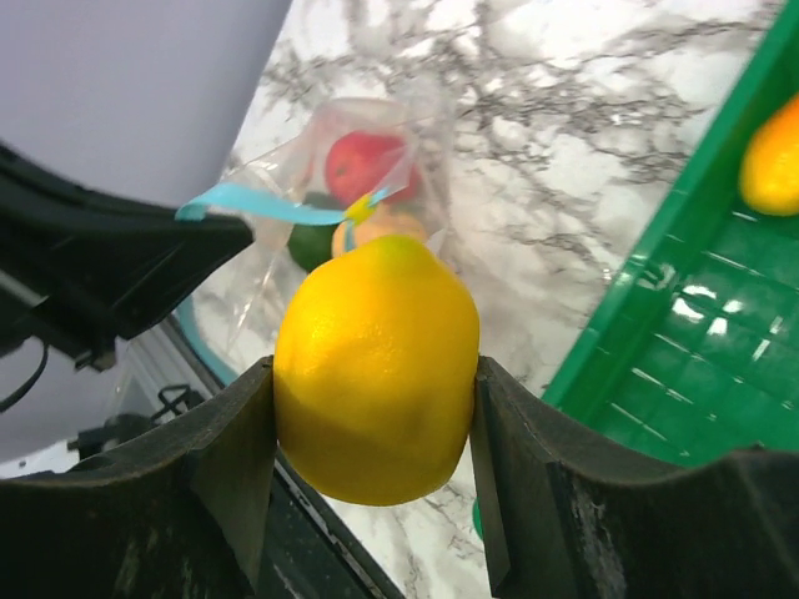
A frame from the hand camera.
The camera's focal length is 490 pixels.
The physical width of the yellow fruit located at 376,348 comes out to 5.2 cm.
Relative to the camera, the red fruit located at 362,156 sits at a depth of 40.8 cm.
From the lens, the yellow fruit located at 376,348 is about 11.6 cm away.
